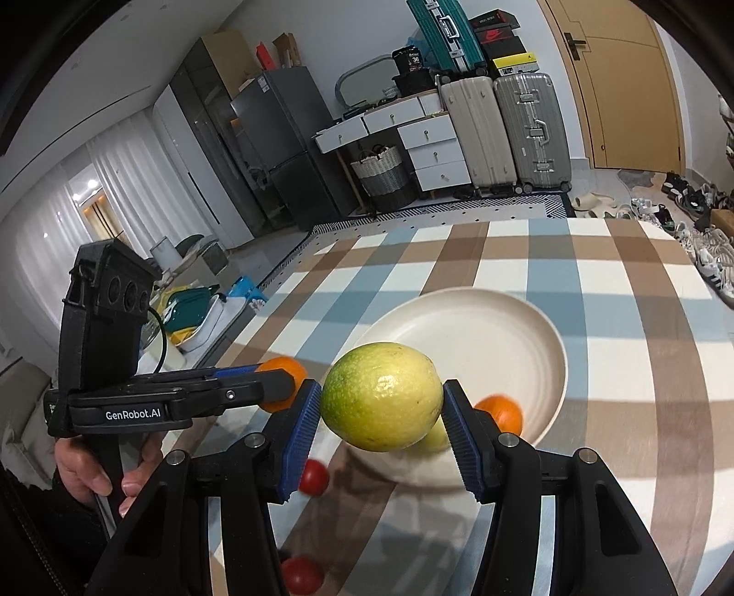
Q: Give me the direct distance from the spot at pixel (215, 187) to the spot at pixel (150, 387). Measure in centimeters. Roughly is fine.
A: 336 centimeters
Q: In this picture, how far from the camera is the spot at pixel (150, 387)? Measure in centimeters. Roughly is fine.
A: 10 centimeters
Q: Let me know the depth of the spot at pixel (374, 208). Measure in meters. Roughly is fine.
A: 2.05 meters
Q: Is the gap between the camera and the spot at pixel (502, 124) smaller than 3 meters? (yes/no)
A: Yes
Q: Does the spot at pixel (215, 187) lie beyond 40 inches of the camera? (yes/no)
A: Yes
